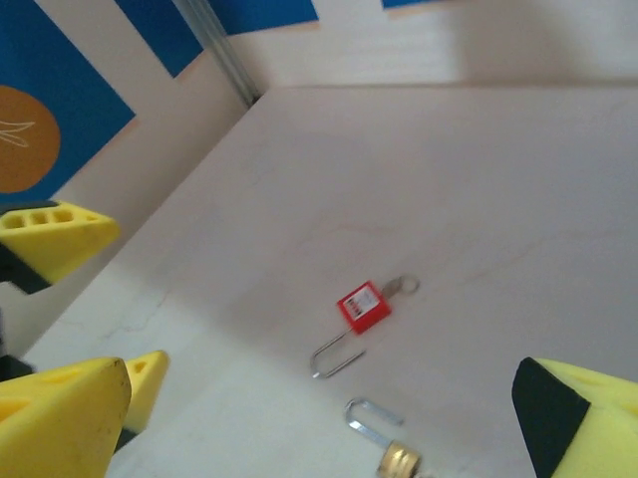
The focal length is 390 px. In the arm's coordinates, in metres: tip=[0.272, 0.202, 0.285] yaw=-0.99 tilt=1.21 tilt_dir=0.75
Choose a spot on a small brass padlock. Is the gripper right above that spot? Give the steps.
Small brass padlock: pixel (399, 461)
Going straight down, the gripper lands: below the picture
Gap right in the picture ≈ -0.048 m
Gap up in the picture ≈ 0.033 m
Picture right, in the arm's axes = (cos(yaw), sin(yaw)) = (cos(-0.99), sin(-0.99)) = (0.549, -0.836)
Picture up, in the arm's axes = (-sin(yaw), cos(yaw)) = (0.836, 0.549)
Move = gap right × picture right + gap up × picture up = -0.048 × (0.549, -0.836) + 0.033 × (0.836, 0.549) = (0.001, 0.058) m
New position = tip + move = (0.272, 0.202) + (0.001, 0.058) = (0.273, 0.260) m
Distance to move = √(0.001² + 0.058²) = 0.058 m
Lined up (within 0.02 m)? 0.058 ≥ 0.02, so no
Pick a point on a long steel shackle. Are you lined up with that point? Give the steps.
Long steel shackle: pixel (346, 365)
Going straight down, the gripper lands: below the picture
Gap right in the picture ≈ -0.092 m
Gap up in the picture ≈ 0.124 m
Picture right, in the arm's axes = (cos(yaw), sin(yaw)) = (cos(-0.99), sin(-0.99)) = (0.549, -0.836)
Picture up, in the arm's axes = (-sin(yaw), cos(yaw)) = (0.836, 0.549)
Move = gap right × picture right + gap up × picture up = -0.092 × (0.549, -0.836) + 0.124 × (0.836, 0.549) = (0.053, 0.145) m
New position = tip + move = (0.272, 0.202) + (0.053, 0.145) = (0.325, 0.347) m
Distance to move = √(0.053² + 0.145²) = 0.154 m
Lined up (within 0.02 m)? 0.154 ≥ 0.02, so no
